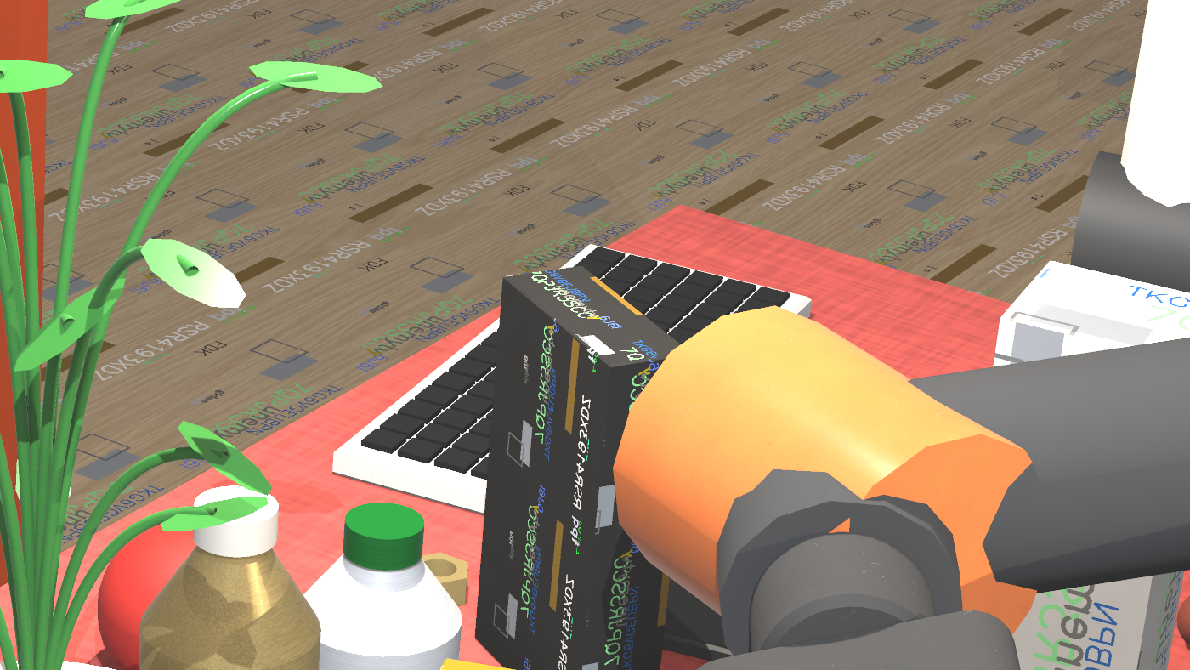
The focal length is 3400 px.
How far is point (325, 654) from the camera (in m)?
1.27
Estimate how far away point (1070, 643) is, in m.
1.35
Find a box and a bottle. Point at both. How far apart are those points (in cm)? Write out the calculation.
Box: at (563, 481), depth ≈ 137.3 cm
Bottle: at (384, 598), depth ≈ 126.6 cm
Offset in the image plane ≈ 7.6 cm
Depth offset = 137.3 - 126.6 = 10.7 cm
Straight-line distance = √(offset in the image plane² + depth offset²) = √(7.6² + 10.7²) = 13.1 cm
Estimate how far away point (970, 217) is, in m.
3.90
